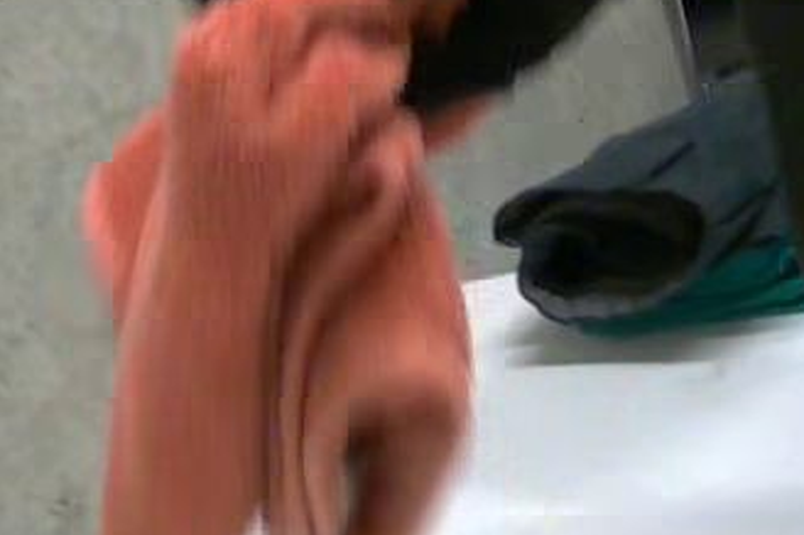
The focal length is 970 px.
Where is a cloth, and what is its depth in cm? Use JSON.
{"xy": [667, 231], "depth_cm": 56.3}
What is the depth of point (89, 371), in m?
0.710
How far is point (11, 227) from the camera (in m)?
0.689
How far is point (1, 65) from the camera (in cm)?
71.4
